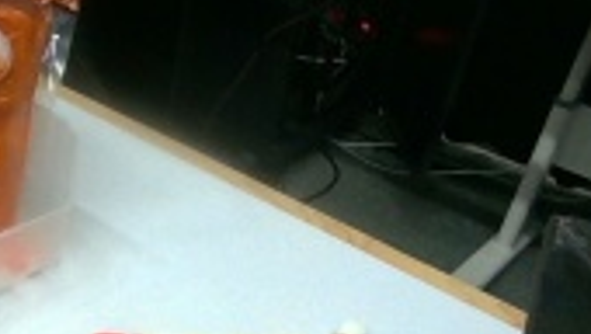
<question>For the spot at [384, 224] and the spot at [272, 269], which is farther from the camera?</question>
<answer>The spot at [384, 224].</answer>
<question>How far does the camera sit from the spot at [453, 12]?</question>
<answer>6.8 feet.</answer>
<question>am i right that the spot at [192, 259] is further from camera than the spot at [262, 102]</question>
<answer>No.</answer>
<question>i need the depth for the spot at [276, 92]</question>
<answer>6.0 feet.</answer>
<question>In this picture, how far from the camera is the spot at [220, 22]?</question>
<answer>5.7 feet.</answer>
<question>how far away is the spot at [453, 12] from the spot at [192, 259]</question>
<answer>5.6 feet.</answer>
